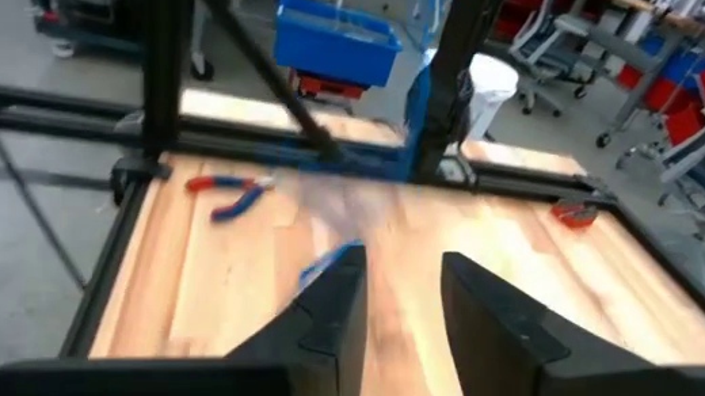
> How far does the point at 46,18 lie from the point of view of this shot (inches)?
I'd estimate 79.5 in.
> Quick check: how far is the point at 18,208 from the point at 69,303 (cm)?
Roughly 42.3 cm.
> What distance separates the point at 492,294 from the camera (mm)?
Maybe 80 mm.
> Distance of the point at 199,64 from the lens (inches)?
It's 89.4 in away.
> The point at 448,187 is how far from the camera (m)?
About 0.658 m from the camera.
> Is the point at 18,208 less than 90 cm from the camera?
no
